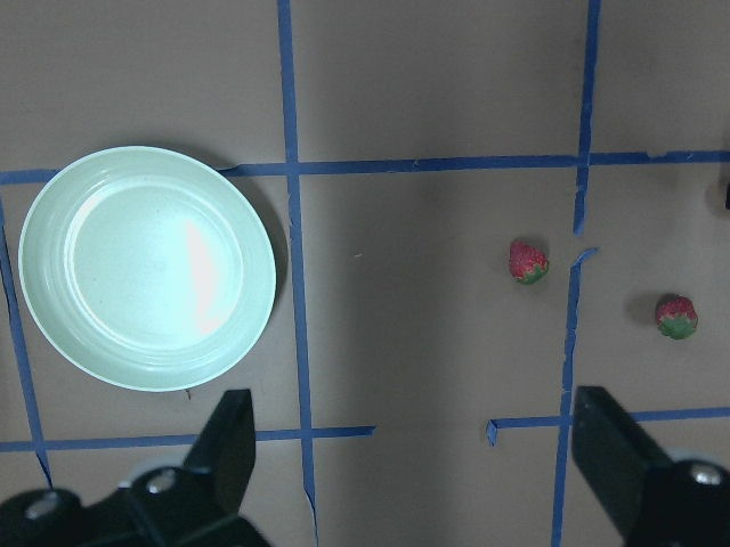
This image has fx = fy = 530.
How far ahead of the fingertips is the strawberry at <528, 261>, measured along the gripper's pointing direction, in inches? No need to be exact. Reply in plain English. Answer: The approach depth from the fingertips to the strawberry at <528, 261> is about 11 inches.
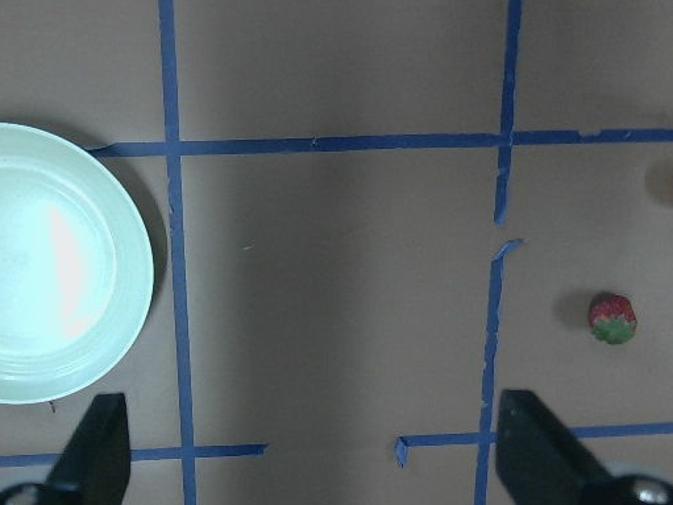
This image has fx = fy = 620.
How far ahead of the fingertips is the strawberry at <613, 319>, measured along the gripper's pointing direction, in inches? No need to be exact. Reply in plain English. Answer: The approach depth from the fingertips to the strawberry at <613, 319> is about 11 inches.
